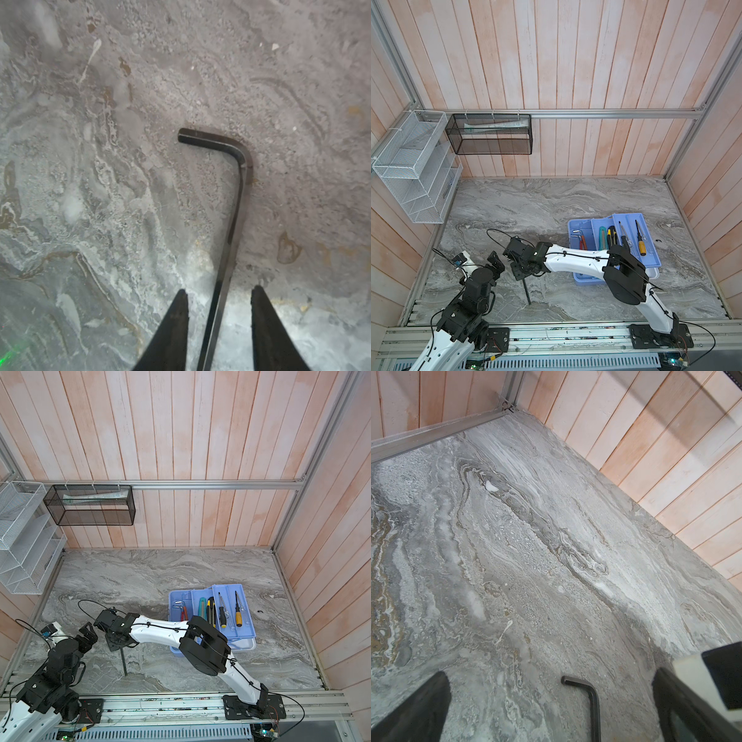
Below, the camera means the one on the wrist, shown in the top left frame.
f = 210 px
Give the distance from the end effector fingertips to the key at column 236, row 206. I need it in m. 0.046 meters
